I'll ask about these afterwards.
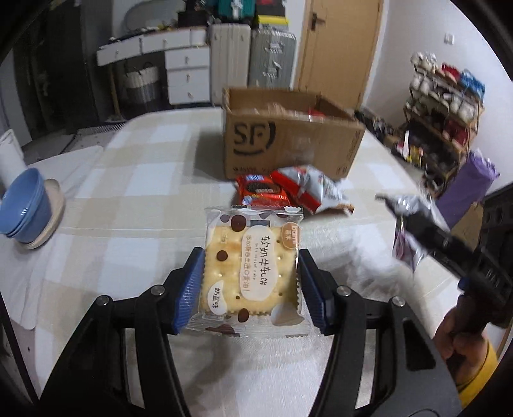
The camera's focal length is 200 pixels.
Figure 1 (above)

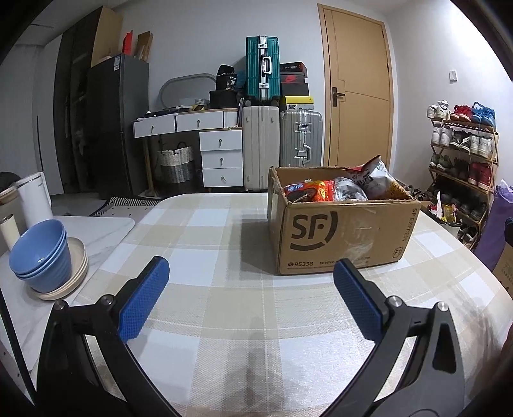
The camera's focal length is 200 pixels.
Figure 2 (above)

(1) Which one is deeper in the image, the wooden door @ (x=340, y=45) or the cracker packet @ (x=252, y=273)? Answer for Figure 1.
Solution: wooden door
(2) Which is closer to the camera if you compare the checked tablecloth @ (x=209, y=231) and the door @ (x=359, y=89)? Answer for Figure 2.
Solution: checked tablecloth
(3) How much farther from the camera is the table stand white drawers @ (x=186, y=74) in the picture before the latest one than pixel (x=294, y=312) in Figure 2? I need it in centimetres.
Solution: 121.7
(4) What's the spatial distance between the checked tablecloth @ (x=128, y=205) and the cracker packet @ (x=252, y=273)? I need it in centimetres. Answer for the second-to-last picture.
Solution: 24.6
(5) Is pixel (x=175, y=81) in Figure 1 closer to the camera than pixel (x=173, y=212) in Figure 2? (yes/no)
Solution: no
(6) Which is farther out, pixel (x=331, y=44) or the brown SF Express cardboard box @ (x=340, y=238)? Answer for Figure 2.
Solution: pixel (x=331, y=44)
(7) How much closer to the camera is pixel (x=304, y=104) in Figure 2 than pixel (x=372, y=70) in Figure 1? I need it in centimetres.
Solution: 32.1
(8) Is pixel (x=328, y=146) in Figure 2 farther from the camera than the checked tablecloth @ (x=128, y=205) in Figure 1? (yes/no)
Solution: yes
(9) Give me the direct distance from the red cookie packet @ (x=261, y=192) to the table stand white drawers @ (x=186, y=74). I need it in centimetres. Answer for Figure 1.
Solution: 172.1
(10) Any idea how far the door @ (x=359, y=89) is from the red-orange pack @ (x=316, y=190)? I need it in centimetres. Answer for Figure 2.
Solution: 284.0
